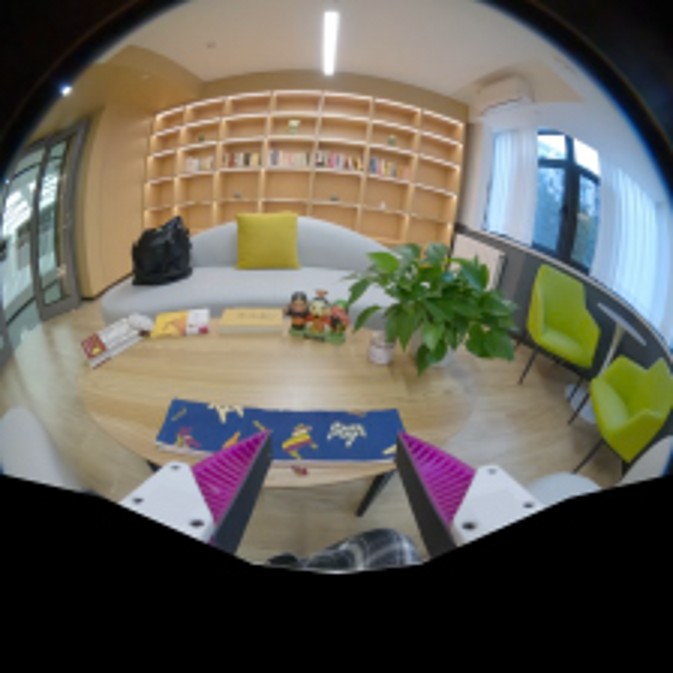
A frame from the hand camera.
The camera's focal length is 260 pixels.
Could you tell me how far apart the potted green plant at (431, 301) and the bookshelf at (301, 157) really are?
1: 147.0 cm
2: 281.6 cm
2
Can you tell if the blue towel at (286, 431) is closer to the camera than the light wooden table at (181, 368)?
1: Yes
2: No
1
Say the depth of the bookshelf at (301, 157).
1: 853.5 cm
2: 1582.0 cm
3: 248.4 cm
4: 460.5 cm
3
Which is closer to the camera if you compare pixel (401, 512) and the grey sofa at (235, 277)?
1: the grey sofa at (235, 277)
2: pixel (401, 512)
2
